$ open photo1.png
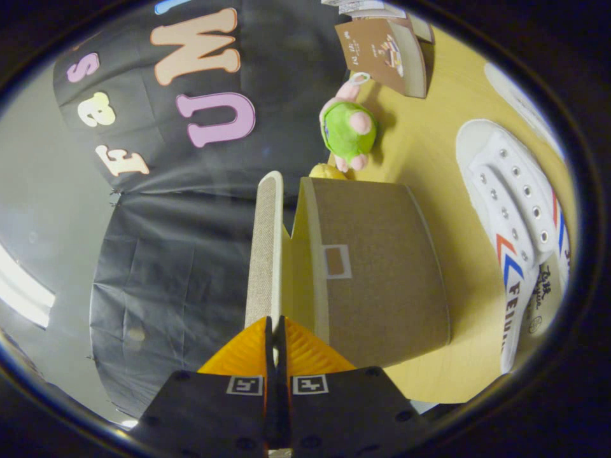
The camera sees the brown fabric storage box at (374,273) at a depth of 199 mm.
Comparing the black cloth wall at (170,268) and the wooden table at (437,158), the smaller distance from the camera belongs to the wooden table.
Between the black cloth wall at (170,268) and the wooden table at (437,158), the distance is 1053 mm.
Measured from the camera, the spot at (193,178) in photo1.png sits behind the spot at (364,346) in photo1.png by 879 mm.
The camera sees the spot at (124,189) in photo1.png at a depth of 1076 mm.
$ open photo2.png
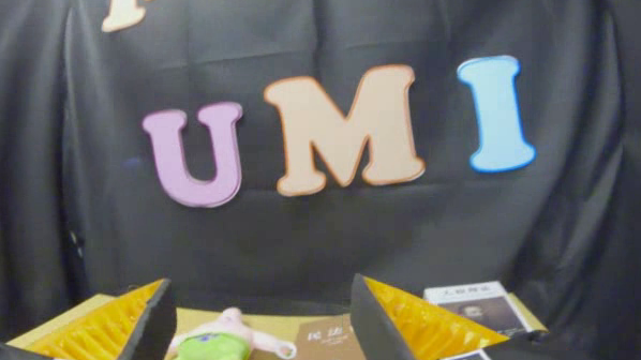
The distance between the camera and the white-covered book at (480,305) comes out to 578 mm.
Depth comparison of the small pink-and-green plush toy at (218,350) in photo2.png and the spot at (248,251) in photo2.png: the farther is the spot at (248,251) in photo2.png.
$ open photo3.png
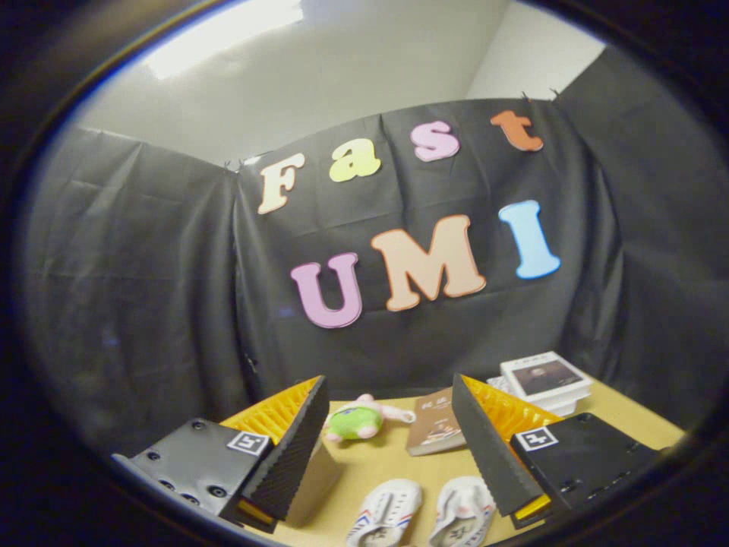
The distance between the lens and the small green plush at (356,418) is 493 mm.
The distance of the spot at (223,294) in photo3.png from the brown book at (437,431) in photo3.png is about 1079 mm.
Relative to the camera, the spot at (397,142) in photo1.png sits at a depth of 312 mm.
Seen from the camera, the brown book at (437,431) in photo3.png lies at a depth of 408 mm.
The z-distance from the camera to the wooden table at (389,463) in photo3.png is 378 mm.
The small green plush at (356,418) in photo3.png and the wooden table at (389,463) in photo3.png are 152 mm apart.
